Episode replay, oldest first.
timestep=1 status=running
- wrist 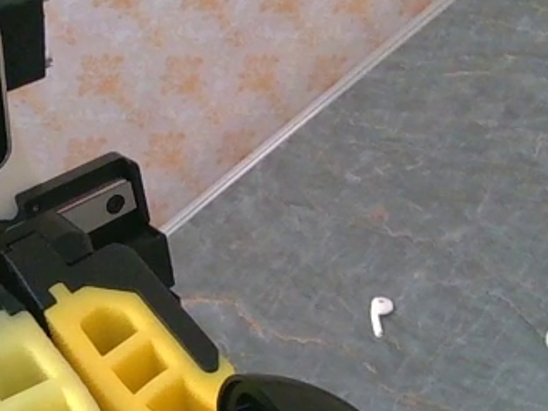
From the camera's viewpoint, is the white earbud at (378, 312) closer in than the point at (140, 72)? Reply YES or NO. YES
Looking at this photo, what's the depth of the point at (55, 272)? ~14.1 centimeters
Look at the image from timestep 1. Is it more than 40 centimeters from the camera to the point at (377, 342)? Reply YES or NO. YES
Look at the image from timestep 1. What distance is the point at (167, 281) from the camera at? ~19.2 centimeters
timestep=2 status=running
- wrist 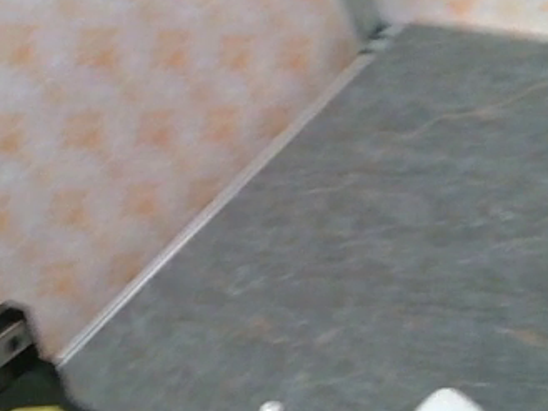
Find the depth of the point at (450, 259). ~59.9 centimeters
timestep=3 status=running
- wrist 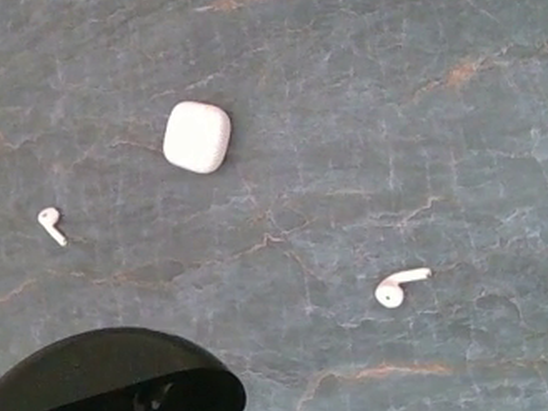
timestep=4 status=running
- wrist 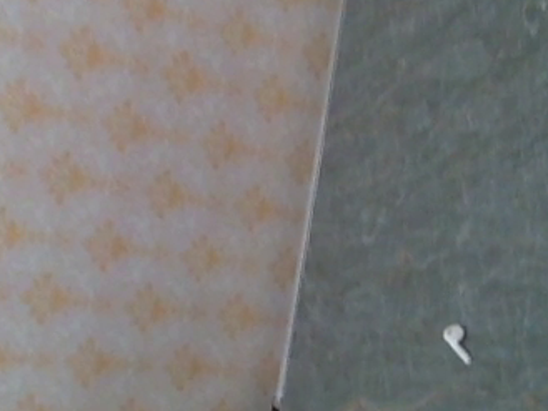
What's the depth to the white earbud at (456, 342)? ~55.2 centimeters
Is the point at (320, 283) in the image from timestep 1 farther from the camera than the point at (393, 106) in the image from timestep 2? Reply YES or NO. NO
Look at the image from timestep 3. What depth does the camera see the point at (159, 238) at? ~46.4 centimeters
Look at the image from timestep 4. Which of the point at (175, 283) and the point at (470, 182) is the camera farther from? the point at (175, 283)
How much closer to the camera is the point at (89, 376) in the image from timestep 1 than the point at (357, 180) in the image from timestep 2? 59.3 centimeters
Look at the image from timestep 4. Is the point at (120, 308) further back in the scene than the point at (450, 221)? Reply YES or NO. YES
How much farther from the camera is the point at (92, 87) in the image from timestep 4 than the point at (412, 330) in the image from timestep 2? 17.3 centimeters
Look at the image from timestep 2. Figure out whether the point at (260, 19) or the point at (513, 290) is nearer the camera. the point at (513, 290)
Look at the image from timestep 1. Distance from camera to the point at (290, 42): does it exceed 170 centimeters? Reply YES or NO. NO
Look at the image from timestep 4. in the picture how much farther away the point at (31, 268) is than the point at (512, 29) ~15.7 centimeters
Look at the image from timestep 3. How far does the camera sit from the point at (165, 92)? ~46.7 centimeters
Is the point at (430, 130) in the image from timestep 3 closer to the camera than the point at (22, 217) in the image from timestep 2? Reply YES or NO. YES
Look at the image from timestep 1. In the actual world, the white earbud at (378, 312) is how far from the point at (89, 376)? ~42.2 centimeters
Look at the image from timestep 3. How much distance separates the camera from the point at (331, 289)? ~41.0 centimeters
